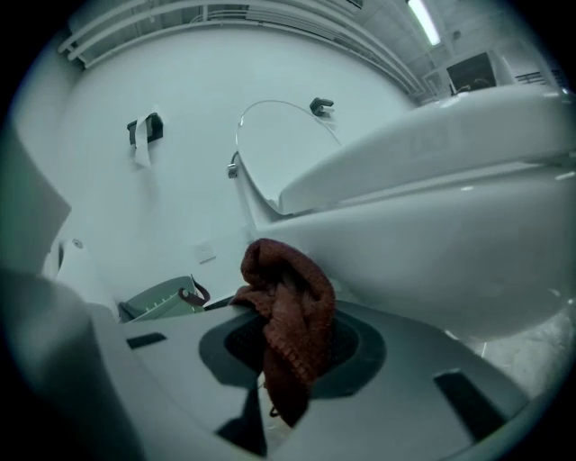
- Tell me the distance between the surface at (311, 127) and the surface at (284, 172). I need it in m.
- around 0.248 meters
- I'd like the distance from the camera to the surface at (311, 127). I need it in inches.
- around 16.6 inches
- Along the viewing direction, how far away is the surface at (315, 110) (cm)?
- around 78.2 centimeters
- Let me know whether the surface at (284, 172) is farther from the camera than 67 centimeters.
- no
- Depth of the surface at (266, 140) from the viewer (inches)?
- around 13.8 inches
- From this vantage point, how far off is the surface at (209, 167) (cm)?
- around 58.1 centimeters
